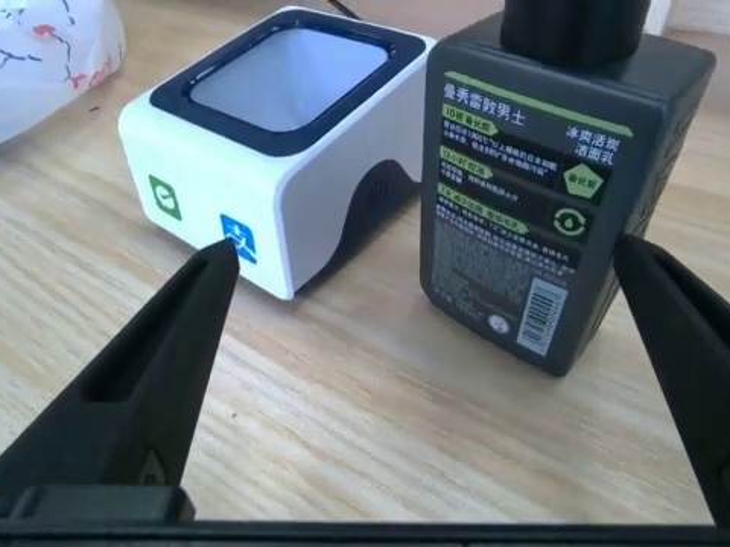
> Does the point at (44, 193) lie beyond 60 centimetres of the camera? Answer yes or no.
no
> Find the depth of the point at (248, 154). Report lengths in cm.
18 centimetres
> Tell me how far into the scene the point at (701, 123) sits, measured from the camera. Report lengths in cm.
28 centimetres
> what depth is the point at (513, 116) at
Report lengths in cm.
12 centimetres
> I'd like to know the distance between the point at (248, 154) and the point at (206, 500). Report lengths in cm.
12 centimetres
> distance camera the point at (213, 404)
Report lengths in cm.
18 centimetres
